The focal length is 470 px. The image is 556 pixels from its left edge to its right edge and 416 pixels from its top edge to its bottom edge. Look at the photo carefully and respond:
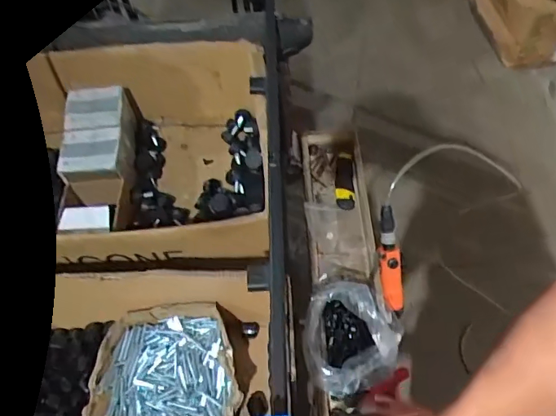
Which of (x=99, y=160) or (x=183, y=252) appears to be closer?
(x=183, y=252)

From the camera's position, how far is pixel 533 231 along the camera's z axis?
6.563ft

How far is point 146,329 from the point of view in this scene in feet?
1.993

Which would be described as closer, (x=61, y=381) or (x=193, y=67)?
(x=61, y=381)

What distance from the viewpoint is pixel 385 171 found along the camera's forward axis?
1.818m

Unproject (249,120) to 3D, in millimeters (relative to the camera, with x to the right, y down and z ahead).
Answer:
(-51, -153, 828)

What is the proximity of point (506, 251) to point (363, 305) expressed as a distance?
5.007 ft

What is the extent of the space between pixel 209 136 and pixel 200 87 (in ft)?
0.305

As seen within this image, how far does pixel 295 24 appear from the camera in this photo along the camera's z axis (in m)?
0.775

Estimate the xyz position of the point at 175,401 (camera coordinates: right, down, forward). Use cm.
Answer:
(-12.4, 23.4, 57.2)

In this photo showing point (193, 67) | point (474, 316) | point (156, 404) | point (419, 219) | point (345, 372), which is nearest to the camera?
point (156, 404)

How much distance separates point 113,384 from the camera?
1.903 feet

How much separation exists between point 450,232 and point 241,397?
1603 millimetres

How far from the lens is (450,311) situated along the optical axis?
1.392 metres

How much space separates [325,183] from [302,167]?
0.202 ft

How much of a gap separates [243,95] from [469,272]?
1.042m

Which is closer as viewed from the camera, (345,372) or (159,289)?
(159,289)

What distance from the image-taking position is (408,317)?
1388 mm

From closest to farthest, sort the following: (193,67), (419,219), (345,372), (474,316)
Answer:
(345,372)
(193,67)
(474,316)
(419,219)

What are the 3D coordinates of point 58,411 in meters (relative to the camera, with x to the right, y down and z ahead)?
(-0.284, 0.263, 0.612)

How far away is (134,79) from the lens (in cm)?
85.4

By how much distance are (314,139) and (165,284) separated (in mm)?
597

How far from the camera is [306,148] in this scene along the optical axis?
3.442 feet
